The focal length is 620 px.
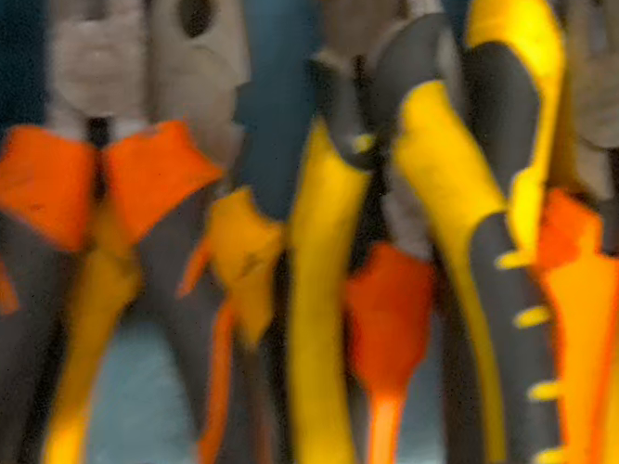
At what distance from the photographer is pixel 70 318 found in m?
0.127

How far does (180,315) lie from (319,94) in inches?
1.99

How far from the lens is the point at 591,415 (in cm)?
12.6

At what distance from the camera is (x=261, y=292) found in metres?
0.134

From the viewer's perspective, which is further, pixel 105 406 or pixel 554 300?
pixel 105 406

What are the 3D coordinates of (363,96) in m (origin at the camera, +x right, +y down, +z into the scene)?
(0.011, -0.026, 0.125)

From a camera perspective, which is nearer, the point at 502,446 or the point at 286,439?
the point at 502,446

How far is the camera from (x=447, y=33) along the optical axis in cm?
12.6

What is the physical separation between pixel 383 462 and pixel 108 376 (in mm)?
66

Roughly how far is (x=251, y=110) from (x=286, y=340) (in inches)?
1.96

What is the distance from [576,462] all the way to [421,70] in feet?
0.238

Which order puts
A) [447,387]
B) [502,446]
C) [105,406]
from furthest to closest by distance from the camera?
1. [105,406]
2. [447,387]
3. [502,446]

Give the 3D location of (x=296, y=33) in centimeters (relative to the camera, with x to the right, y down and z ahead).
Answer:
(-0.3, -4.5, 14.5)

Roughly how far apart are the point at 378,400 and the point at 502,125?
2.36 inches

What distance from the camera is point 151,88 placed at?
12.4 centimetres

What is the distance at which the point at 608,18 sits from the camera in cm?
12.1

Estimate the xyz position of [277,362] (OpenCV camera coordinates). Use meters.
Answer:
(-0.007, 0.025, 0.137)

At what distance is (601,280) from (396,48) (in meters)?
0.058

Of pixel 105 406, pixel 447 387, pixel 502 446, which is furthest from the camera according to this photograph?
pixel 105 406

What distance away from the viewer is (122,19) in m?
0.117

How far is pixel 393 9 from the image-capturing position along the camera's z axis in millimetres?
122

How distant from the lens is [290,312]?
13.5 centimetres

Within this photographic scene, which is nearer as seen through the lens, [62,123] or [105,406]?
[62,123]
